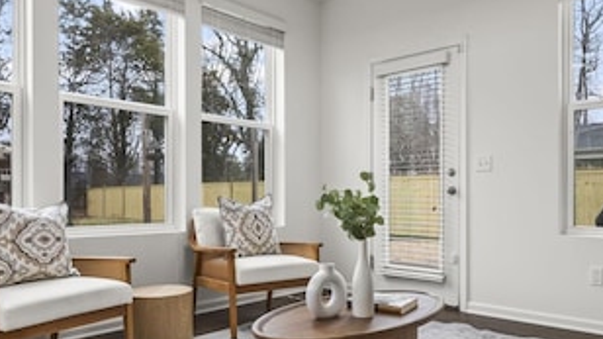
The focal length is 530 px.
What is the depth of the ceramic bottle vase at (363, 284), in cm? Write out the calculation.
Endpoints: (362, 240), (362, 318)
Real size ~ 32.3 cm
Apparent size = 318 - 240 = 78 px
Distance = focal length * real size / apparent size = 530 * 32.3 / 78 = 219.5 cm
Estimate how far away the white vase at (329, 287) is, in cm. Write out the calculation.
Endpoints: (326, 263), (326, 319)
Real size ~ 23.4 cm
Apparent size = 319 - 263 = 56 px
Distance = focal length * real size / apparent size = 530 * 23.4 / 56 = 221.5 cm
